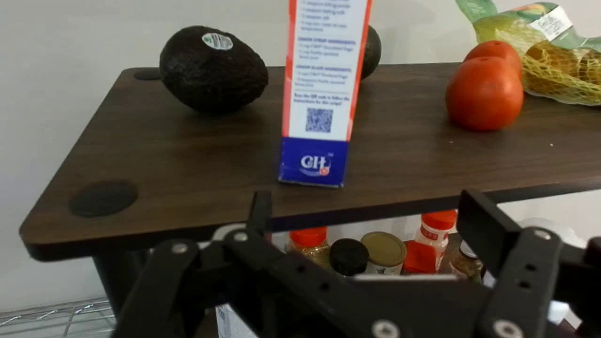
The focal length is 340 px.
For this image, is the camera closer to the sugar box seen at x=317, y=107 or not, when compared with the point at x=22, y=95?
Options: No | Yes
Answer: Yes
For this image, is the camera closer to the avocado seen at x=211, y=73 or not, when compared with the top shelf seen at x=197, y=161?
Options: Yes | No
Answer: No
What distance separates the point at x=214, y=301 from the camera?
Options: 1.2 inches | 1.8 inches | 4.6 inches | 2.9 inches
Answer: 4.6 inches
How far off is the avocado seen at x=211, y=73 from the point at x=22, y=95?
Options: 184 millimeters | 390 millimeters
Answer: 390 millimeters
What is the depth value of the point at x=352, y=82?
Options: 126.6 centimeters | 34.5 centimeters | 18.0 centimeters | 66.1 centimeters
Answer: 18.0 centimeters
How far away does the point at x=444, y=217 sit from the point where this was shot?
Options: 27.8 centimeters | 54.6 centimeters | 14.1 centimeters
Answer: 54.6 centimeters
